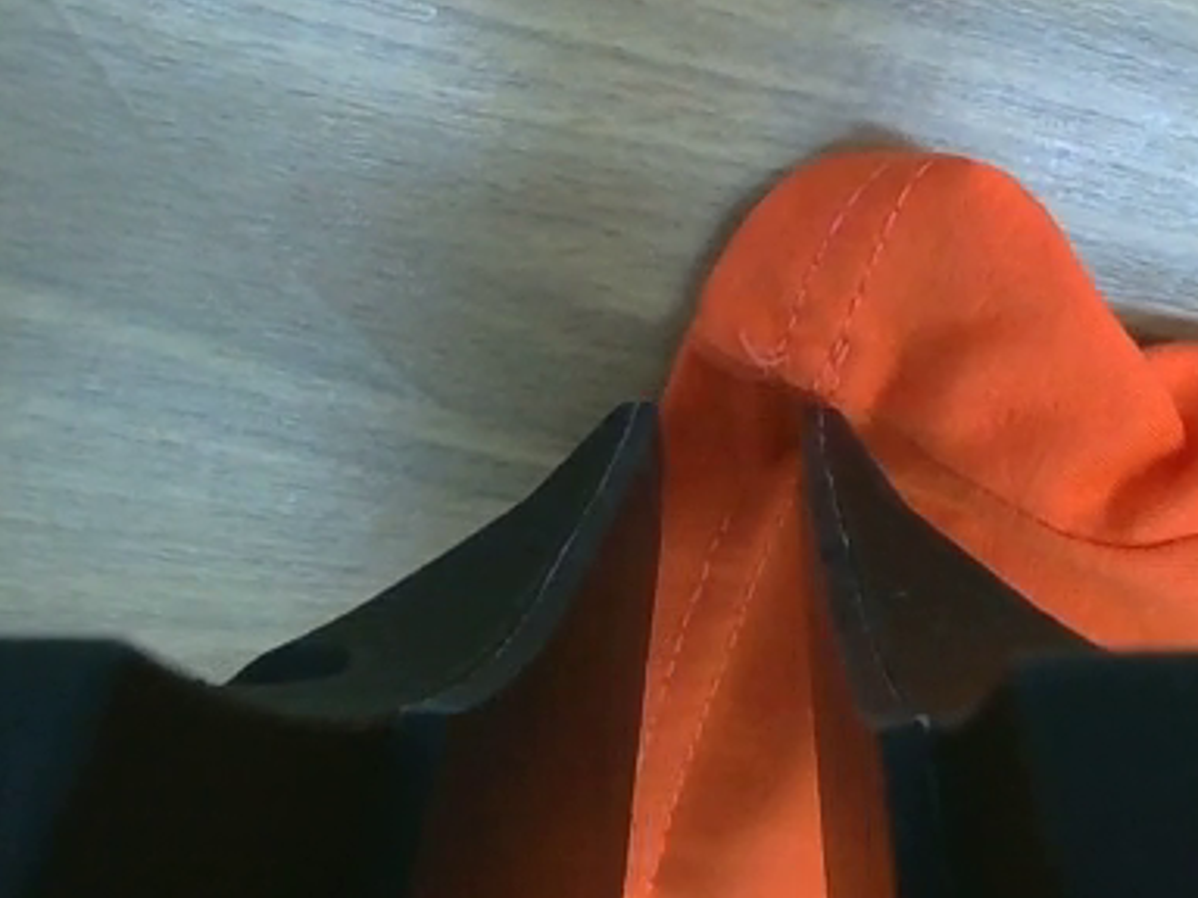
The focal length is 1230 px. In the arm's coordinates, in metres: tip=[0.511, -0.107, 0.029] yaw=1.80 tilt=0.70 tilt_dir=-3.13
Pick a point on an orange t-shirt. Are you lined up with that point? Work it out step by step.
Orange t-shirt: pixel (850, 297)
Spot straight below the gripper: (718, 413)
Gap right in the picture ≈ 0.016 m
Gap up in the picture ≈ 0.016 m
Picture right, in the arm's axes = (cos(yaw), sin(yaw)) = (cos(1.80), sin(1.80)) = (-0.227, 0.974)
Picture up, in the arm's axes = (-sin(yaw), cos(yaw)) = (-0.974, -0.227)
Move = gap right × picture right + gap up × picture up = 0.016 × (-0.227, 0.974) + 0.016 × (-0.974, -0.227) = (-0.019, 0.012) m
Target = tip + move = (0.511, -0.107) + (-0.019, 0.012) = (0.492, -0.095) m
Distance to move = √((-0.019)² + 0.012²) = 0.022 m
Lined up (within 0.02 m)? 0.022 ≥ 0.02, so no
